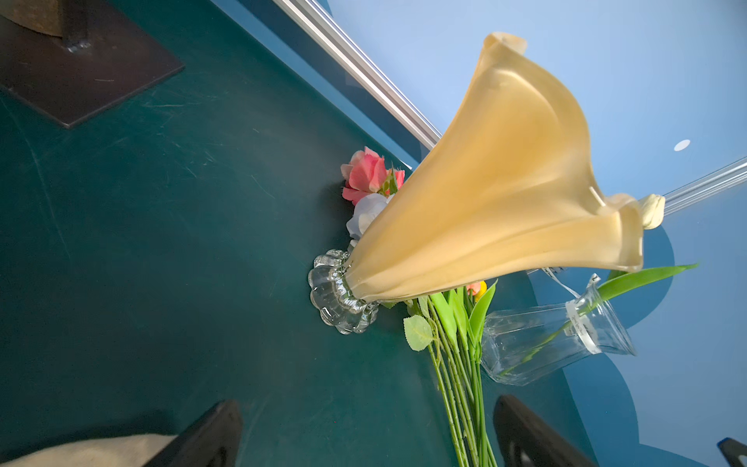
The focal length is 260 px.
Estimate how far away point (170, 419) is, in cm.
15.5
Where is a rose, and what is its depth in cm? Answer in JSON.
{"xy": [367, 176], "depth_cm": 32.3}
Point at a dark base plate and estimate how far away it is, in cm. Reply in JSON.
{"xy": [71, 85], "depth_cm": 18.9}
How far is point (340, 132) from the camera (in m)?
0.405
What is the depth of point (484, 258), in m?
0.161
